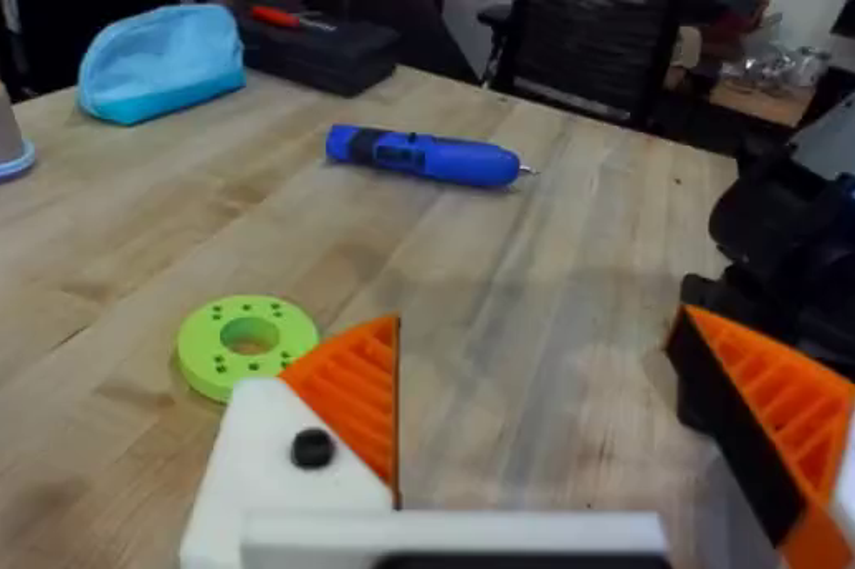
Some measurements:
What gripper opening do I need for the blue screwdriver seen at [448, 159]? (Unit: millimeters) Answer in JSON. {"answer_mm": 42}
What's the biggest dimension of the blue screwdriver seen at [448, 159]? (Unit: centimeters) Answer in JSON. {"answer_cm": 23.8}
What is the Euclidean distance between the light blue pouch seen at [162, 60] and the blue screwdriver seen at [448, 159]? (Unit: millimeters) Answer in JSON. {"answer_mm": 337}
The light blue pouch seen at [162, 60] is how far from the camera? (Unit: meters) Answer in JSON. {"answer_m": 0.664}
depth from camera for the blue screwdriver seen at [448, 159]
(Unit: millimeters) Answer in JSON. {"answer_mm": 616}
